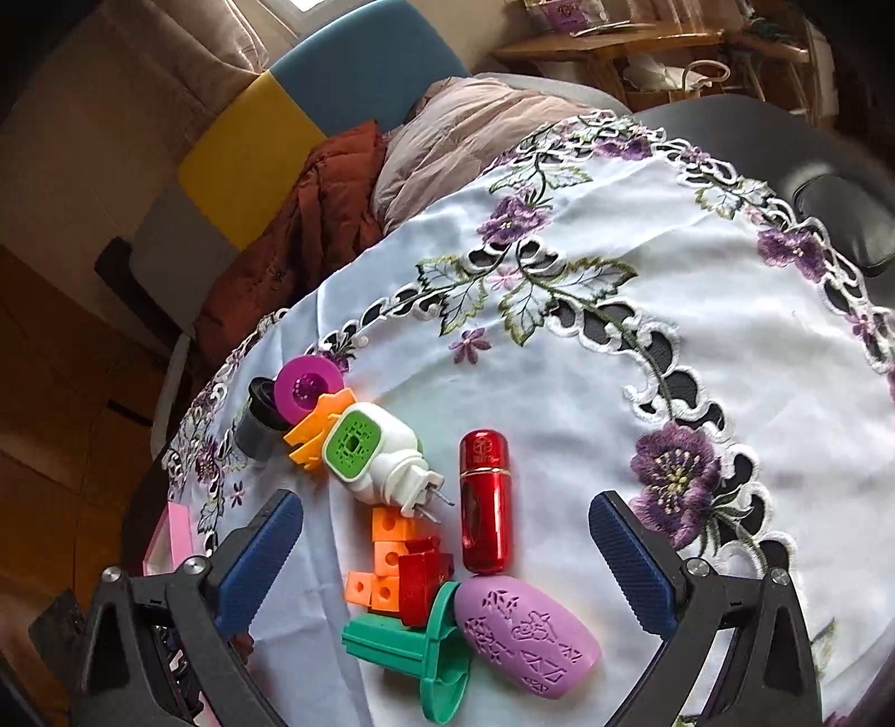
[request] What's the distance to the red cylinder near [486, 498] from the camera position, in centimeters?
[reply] 15.5 cm
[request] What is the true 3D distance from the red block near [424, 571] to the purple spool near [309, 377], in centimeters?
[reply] 17.5 cm
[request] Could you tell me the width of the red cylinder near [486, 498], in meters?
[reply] 0.025 m
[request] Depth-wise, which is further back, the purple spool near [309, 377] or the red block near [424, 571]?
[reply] the purple spool
